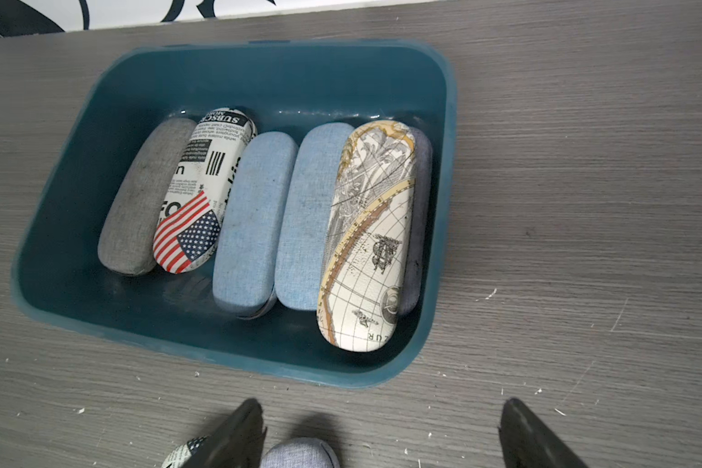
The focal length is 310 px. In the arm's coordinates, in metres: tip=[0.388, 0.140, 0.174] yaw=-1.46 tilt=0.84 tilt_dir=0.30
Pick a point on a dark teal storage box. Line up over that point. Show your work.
Dark teal storage box: pixel (310, 83)
Going straight down, the gripper lands at: (429, 381)
Offset right in the image ~ -0.099 m
Offset up in the image ~ 0.246 m
Image right, in the arm's axes = (cos(yaw), sin(yaw)) = (cos(-1.46), sin(-1.46)) = (0.111, -0.994)
Image up, in the arm's axes = (-sin(yaw), cos(yaw)) = (0.994, 0.111)
Move = offset right * image right + offset up * image up = -0.099 * (0.111, -0.994) + 0.246 * (0.994, 0.111) = (0.234, 0.126) m
Target = tip + move = (0.388, 0.140) + (0.234, 0.126) = (0.622, 0.266) m
Length of the move = sqrt(0.234**2 + 0.126**2) = 0.266 m
Lined up before moving (within 0.02 m)? 0.266 >= 0.02, so no
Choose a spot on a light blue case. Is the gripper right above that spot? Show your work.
Light blue case: pixel (243, 280)
Going straight down, the gripper lands at: (429, 381)
Offset right in the image ~ -0.144 m
Offset up in the image ~ 0.070 m
Image right, in the arm's axes = (cos(yaw), sin(yaw)) = (cos(-1.46), sin(-1.46)) = (0.111, -0.994)
Image up, in the arm's axes = (-sin(yaw), cos(yaw)) = (0.994, 0.111)
Move = offset right * image right + offset up * image up = -0.144 * (0.111, -0.994) + 0.070 * (0.994, 0.111) = (0.054, 0.151) m
Target = tip + move = (0.388, 0.140) + (0.054, 0.151) = (0.442, 0.291) m
Length of the move = sqrt(0.054**2 + 0.151**2) = 0.160 m
Lined up (within 0.02 m)? 0.160 >= 0.02, so no
